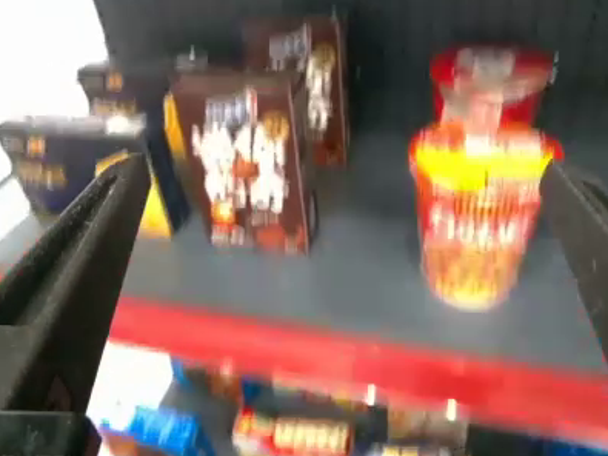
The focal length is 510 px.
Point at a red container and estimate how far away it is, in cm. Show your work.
Location: (502, 71)
Endpoints: (433, 80), (542, 88)
Size in pixels = sqrt((542 - 433)^2 + (88 - 80)^2) = 109 px
Real size: about 8.7 cm
Distance = focal length * real size / size in pixels = 510 * 8.7 / 109 = 40.7 cm
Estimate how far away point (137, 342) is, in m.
0.413
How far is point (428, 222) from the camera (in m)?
0.343
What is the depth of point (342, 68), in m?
0.471
